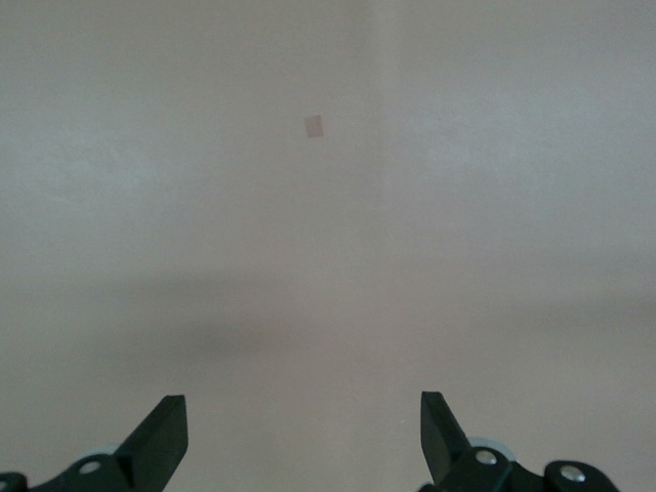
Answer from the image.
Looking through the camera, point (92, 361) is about 62.2 cm away.
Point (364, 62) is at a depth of 55.3 cm.
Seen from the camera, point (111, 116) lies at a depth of 56.8 cm.
